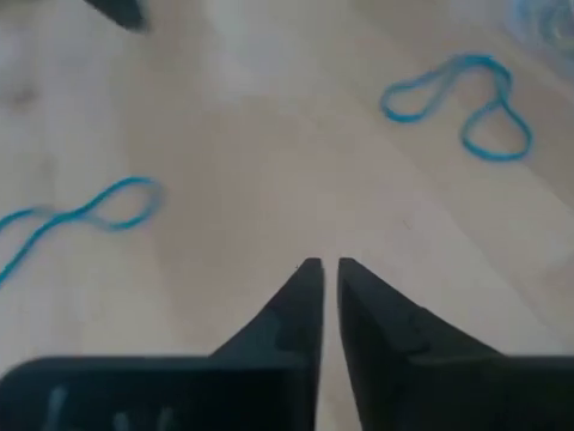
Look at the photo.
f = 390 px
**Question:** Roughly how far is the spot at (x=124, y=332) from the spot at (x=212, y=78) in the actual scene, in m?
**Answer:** About 0.180m

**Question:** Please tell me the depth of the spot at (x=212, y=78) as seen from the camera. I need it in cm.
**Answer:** About 27.8cm

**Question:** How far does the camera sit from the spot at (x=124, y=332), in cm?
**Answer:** About 19.0cm

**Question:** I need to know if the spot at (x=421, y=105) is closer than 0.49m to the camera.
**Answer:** Yep

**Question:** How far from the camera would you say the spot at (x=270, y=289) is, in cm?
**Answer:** About 18.7cm

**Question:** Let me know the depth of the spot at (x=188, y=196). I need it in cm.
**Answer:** About 22.6cm

